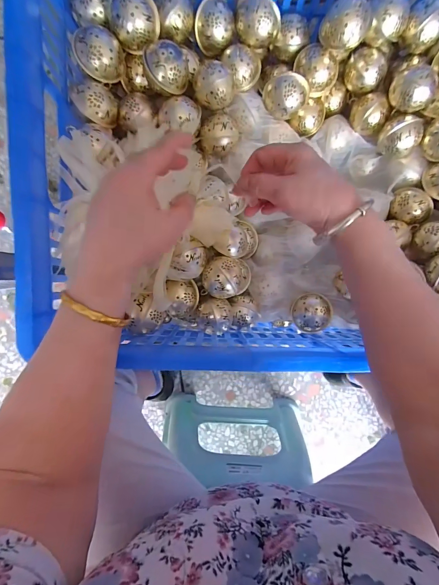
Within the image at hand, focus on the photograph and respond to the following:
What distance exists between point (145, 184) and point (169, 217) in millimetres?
31

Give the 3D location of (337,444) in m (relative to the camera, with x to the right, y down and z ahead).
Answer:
(0.273, 0.355, 0.723)

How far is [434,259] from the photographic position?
0.433 m

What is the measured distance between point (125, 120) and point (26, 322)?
283 millimetres

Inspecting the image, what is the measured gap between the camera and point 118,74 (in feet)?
1.302

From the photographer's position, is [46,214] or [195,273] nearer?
[46,214]

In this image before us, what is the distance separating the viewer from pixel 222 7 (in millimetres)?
407

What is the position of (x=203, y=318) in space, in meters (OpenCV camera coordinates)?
(-0.022, 0.037, 0.429)

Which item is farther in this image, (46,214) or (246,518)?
(46,214)

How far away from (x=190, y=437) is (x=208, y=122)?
0.517 meters

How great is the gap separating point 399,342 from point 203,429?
58.6 cm

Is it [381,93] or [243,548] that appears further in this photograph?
[381,93]

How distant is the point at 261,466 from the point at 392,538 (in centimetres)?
34.1

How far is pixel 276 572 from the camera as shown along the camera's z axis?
171 millimetres

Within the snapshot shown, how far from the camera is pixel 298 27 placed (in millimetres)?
431

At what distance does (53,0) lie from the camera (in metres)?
0.361

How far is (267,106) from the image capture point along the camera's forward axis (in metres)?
0.443

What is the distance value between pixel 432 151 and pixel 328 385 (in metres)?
0.507

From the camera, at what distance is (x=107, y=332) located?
248 millimetres

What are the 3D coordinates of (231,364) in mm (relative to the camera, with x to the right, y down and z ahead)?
(12, 74, 318)

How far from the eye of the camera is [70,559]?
20.9 centimetres

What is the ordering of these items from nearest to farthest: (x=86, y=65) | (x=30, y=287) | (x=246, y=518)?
(x=246, y=518) → (x=30, y=287) → (x=86, y=65)

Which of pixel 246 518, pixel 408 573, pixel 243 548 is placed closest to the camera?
pixel 408 573
